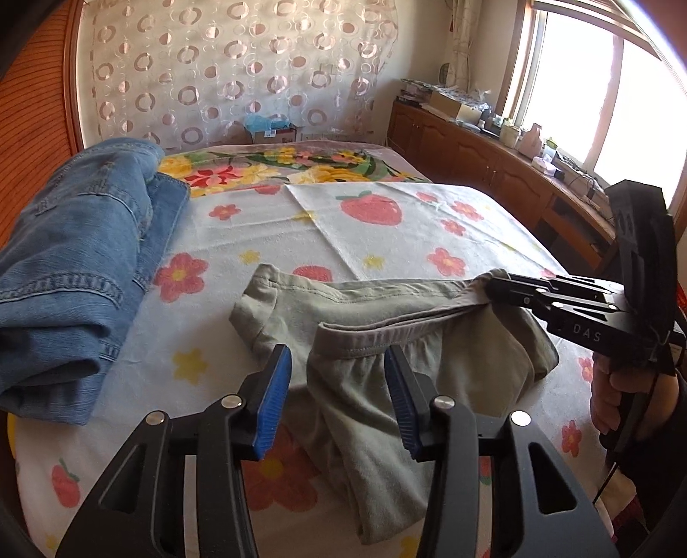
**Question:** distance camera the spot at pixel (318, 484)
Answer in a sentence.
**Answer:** It's about 4.6 inches away.

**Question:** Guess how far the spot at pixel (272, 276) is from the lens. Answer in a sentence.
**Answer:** The depth is 7.1 inches.

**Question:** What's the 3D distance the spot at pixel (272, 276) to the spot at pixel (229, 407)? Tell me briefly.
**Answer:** About 4.7 inches apart.

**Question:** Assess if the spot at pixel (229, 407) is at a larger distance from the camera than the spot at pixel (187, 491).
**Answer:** no

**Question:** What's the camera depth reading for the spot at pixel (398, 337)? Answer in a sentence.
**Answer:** It's 5.9 inches away.

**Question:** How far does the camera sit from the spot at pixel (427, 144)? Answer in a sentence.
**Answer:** The depth is 65.3 inches.

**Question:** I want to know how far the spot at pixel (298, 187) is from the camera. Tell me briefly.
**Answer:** About 13.0 inches from the camera.

